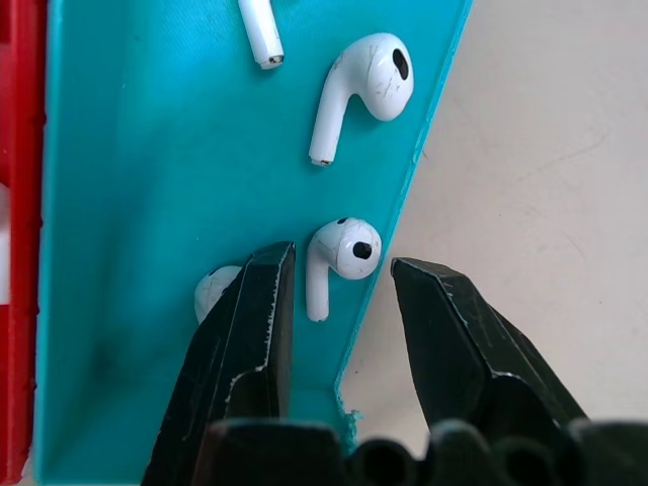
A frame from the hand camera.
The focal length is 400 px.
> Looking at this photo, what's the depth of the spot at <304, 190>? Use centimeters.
Somewhere near 9.5 cm.
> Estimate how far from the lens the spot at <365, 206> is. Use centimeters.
About 10.0 cm.
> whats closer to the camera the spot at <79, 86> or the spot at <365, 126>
The spot at <79, 86> is the nearer one.
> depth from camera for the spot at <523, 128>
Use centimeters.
Somewhere near 10.5 cm.
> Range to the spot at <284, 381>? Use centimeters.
Around 6.6 cm.
